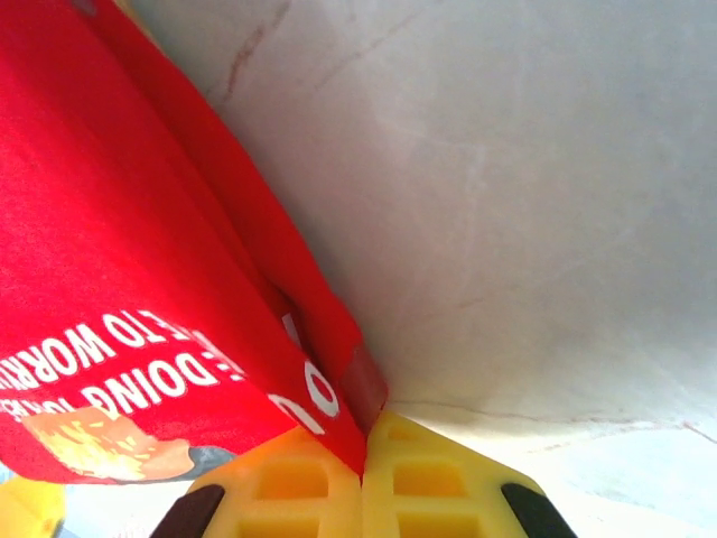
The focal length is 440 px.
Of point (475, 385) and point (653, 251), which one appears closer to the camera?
point (653, 251)

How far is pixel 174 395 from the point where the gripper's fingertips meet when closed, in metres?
0.041

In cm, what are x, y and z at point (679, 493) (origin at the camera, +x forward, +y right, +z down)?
(7.7, 5.7, 3.9)

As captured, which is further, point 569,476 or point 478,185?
point 569,476

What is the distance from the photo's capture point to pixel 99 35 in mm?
56

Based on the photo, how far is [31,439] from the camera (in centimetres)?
12.8

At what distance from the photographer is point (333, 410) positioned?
0.071 m

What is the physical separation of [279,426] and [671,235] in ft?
0.251

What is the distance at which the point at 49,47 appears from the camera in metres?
0.052

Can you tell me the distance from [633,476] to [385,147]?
7.4 centimetres

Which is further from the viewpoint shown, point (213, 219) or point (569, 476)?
point (569, 476)

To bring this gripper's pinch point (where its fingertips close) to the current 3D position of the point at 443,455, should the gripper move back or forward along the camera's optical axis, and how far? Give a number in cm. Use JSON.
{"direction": "back", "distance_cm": 2.2}

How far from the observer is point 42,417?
11.6 cm

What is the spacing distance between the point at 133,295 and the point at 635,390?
8.5 centimetres

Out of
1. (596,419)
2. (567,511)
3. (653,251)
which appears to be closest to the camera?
(653,251)

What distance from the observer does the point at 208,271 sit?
2.40 inches

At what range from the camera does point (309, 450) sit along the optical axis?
7.3 centimetres

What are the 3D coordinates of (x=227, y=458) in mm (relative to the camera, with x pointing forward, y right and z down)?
(106, -30, 46)

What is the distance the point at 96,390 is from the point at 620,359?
0.106 m

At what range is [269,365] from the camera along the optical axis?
0.209ft

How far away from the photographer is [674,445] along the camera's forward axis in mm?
70

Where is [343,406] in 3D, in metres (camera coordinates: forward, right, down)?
(0.075, -0.002, 0.023)

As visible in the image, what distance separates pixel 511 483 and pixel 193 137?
0.220 ft

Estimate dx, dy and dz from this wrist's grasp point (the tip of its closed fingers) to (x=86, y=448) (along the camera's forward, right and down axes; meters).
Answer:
(0.027, -0.075, 0.014)

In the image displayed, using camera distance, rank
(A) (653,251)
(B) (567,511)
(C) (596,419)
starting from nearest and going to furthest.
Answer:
1. (A) (653,251)
2. (C) (596,419)
3. (B) (567,511)

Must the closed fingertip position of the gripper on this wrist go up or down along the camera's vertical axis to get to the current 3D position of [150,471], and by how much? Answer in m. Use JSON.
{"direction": "down", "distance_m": 0.019}
